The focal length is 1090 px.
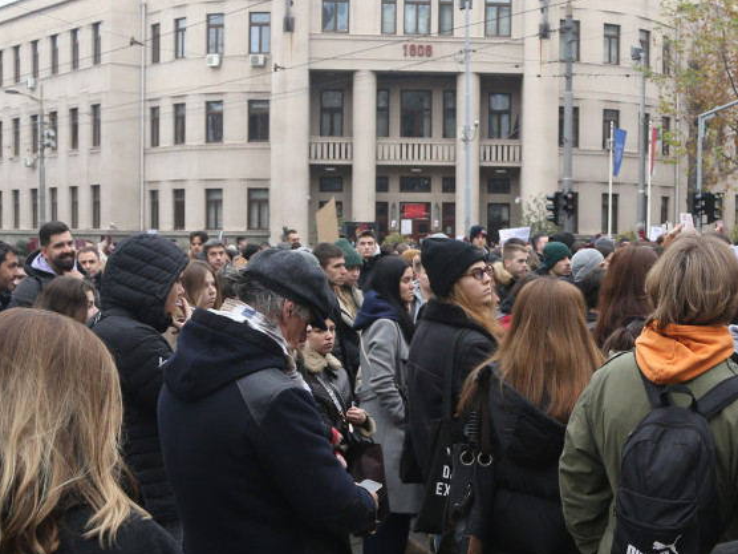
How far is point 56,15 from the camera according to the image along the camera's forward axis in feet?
169

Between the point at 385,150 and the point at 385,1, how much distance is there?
5679 mm

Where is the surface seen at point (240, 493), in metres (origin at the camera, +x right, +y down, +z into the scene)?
(-0.37, 0.64, 3.33)

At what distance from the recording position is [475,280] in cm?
488

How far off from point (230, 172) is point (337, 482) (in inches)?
1659

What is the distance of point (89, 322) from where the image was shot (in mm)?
6048

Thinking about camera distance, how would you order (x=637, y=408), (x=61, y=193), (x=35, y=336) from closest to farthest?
(x=35, y=336), (x=637, y=408), (x=61, y=193)

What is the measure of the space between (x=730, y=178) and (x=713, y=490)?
44111mm

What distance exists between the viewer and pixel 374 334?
6431 millimetres

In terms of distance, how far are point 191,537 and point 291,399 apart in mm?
537

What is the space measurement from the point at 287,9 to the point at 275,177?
20.9 ft

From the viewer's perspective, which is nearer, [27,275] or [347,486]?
[347,486]

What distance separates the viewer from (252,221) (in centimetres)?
4503

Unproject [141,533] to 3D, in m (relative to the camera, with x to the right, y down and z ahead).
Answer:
(-0.40, 0.46, 2.05)

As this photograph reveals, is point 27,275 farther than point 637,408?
Yes

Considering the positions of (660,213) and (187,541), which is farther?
(660,213)

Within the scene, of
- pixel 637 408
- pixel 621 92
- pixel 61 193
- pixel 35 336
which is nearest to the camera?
pixel 35 336

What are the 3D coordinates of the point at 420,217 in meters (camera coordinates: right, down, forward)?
(2.04, -2.35, 43.09)

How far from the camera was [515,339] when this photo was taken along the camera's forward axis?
12.9 ft

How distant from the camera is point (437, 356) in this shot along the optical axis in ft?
15.6

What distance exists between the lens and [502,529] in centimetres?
388

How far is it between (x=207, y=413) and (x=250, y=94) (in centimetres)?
4171

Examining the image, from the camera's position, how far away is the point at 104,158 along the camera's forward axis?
48.9 meters
